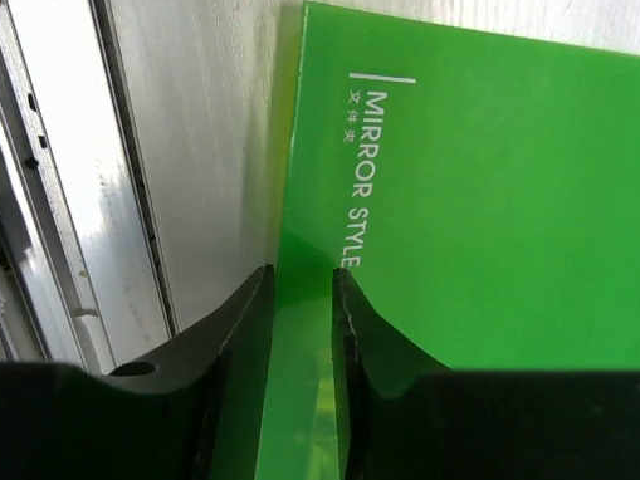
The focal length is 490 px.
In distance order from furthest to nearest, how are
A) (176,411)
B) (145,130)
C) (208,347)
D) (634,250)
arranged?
(634,250) > (145,130) > (208,347) > (176,411)

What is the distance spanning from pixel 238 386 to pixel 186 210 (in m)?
0.071

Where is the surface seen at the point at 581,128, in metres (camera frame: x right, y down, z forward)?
(0.081, -0.034, 0.150)

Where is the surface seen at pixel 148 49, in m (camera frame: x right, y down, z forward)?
(-0.042, -0.047, 0.120)

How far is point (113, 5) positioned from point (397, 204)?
0.297 feet

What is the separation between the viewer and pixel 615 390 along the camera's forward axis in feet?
0.110

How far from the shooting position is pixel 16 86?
123mm

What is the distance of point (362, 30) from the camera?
0.125 metres

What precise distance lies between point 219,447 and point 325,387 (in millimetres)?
102

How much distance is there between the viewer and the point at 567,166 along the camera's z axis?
15.4 cm

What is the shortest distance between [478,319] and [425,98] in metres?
0.081

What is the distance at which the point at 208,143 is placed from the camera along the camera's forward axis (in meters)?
0.133

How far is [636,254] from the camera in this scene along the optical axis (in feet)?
0.579

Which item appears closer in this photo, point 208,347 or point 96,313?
point 208,347

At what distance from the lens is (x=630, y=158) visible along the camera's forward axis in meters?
0.158

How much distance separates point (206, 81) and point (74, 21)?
34 mm

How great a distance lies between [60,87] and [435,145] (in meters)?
0.101

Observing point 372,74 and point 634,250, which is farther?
point 634,250

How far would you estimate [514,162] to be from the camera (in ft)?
0.489

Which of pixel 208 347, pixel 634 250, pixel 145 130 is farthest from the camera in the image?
pixel 634 250

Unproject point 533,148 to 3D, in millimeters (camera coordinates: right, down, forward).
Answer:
(65, -28, 149)

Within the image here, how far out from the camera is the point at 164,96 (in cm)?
12.6

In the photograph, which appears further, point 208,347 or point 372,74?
point 372,74
